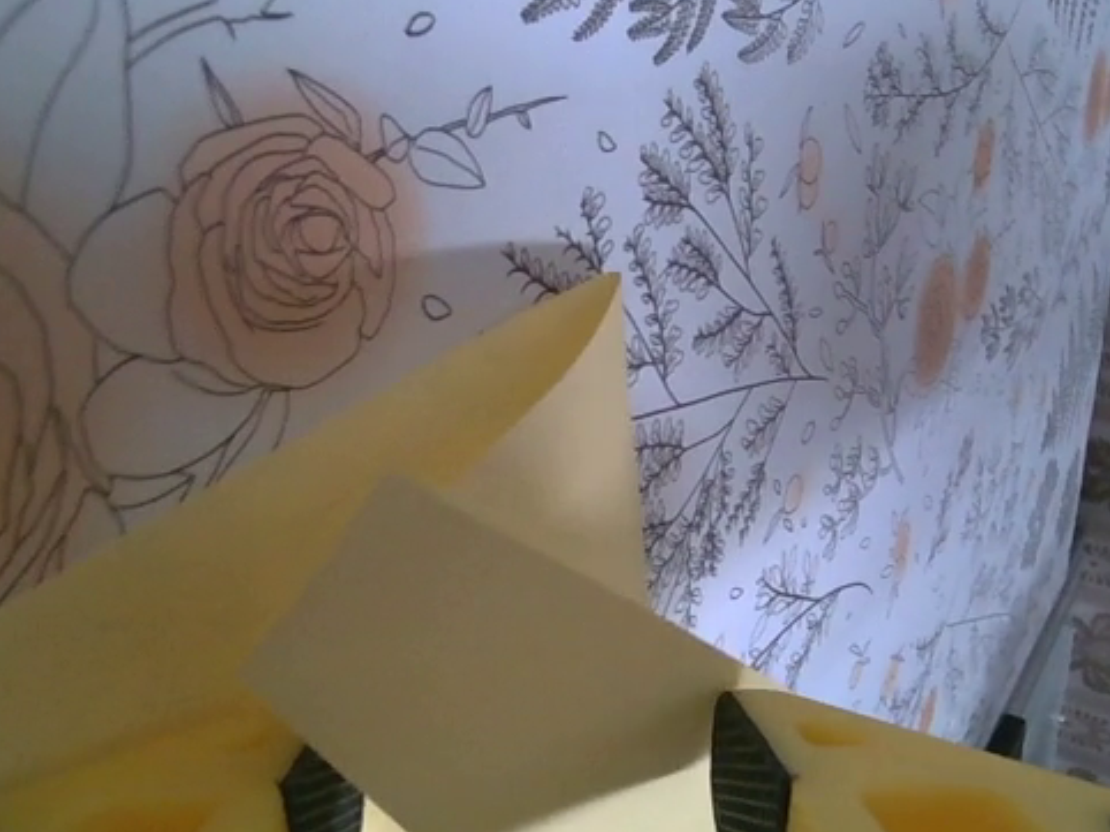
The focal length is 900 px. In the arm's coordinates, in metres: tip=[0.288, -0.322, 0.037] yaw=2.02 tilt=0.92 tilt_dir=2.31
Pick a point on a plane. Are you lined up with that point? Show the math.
Plane: at (468, 655)
Spot straight below the gripper: (536, 731)
Gap right in the image ~ -0.015 m
Gap up in the image ~ 0.016 m
Image right, in the arm's axes = (cos(yaw), sin(yaw)) = (cos(2.02), sin(2.02)) = (-0.434, 0.901)
Image up, in the arm's axes = (-sin(yaw), cos(yaw)) = (-0.901, -0.434)
Move = gap right * image right + gap up * image up = -0.015 * (-0.434, 0.901) + 0.016 * (-0.901, -0.434) = (-0.008, -0.020) m
Target = tip + move = (0.288, -0.322) + (-0.008, -0.020) = (0.280, -0.342) m
Distance to move = sqrt((-0.008)**2 + (-0.020)**2) = 0.022 m
Lined up (within 0.02 m)? 0.022 >= 0.02, so no
